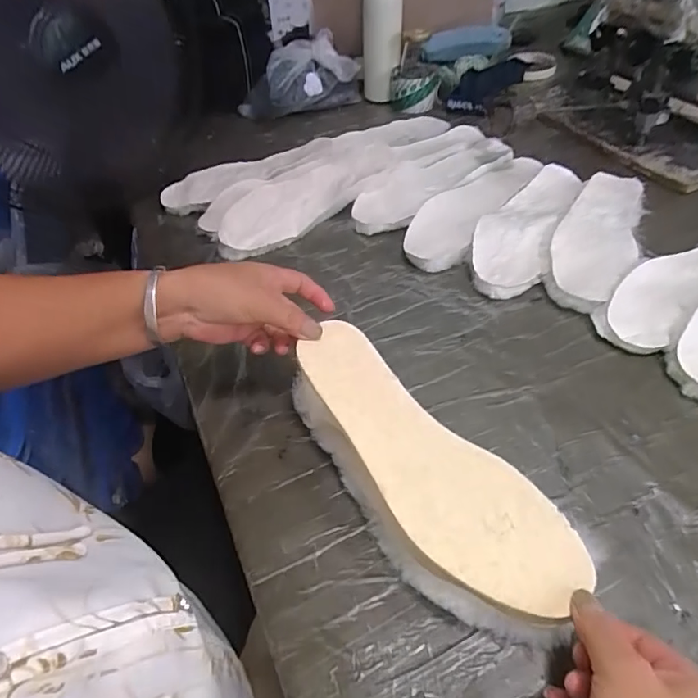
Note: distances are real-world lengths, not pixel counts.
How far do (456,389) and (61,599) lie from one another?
0.35 metres

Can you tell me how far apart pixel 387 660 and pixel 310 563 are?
0.08 m

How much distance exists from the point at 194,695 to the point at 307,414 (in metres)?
0.24

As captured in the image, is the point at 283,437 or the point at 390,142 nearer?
the point at 283,437

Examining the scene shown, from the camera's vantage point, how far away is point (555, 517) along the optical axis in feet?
1.12

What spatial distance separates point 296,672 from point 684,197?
691mm

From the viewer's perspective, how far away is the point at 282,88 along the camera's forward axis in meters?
0.89

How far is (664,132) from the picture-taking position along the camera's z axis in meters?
0.74

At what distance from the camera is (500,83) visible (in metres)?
0.86

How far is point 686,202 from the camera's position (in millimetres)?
635

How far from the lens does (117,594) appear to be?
24.7 centimetres

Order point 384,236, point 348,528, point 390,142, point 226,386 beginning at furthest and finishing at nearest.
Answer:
point 390,142 → point 384,236 → point 226,386 → point 348,528

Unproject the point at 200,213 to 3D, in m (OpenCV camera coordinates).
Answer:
(-0.216, -0.197, 0.732)

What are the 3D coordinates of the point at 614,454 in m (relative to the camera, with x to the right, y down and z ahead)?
(0.219, 0.087, 0.416)

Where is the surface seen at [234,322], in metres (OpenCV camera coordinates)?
(-0.091, -0.021, 0.404)

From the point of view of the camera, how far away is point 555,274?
0.54 metres

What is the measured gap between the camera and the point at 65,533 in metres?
0.27

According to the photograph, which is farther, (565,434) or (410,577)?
(565,434)

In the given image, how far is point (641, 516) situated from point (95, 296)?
1.464 ft

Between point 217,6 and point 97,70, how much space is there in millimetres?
309

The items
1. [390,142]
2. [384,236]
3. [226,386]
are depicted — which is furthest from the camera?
[390,142]

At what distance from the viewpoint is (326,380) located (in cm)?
40.5
